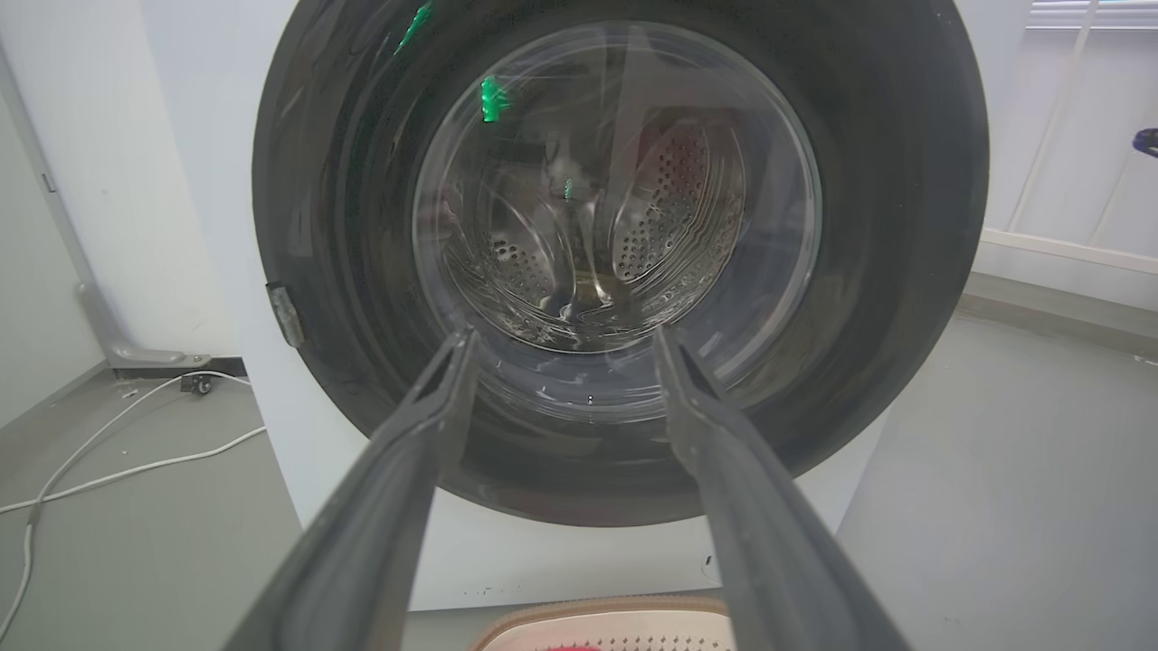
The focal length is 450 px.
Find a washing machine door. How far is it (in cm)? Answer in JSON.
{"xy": [344, 270], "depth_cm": 31.8}
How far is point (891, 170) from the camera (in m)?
0.286
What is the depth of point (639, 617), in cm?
43.9
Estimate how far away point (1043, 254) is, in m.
1.449
